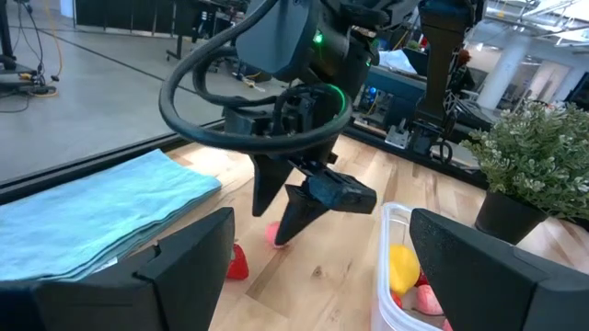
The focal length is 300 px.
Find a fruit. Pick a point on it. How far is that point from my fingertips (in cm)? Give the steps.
Where the fingertips would meet: at (324, 221), depth ≈ 11.0 cm
Fruit: at (403, 263), depth ≈ 30.2 cm
Ahead = object depth - fingertip depth = 30.2 - 11.0 = 19.2 cm
Right of the fingertips ≈ 9.8 cm
Down from the fingertips ≈ 7.7 cm
Total distance = sqrt(ahead^2 + right^2 + down^2) = sqrt(19.2^2 + 9.8^2 + 7.7^2) = 22.9 cm
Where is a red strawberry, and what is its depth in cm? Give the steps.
Pixel: (237, 272)
Edge pixels: (236, 279), (242, 251)
Apparent size = sqrt((242 - 236)^2 + (279 - 251)^2) = 29 px
True size ≈ 2.6 cm
Depth = focal length * true size / apparent size = 300 * 2.6 / 29 = 26.9 cm
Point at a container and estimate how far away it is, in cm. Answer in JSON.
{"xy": [391, 318], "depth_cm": 21.6}
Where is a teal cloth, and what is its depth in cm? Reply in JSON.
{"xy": [78, 224], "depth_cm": 28.2}
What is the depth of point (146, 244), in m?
0.288
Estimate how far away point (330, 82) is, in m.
0.249
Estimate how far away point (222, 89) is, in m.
3.528
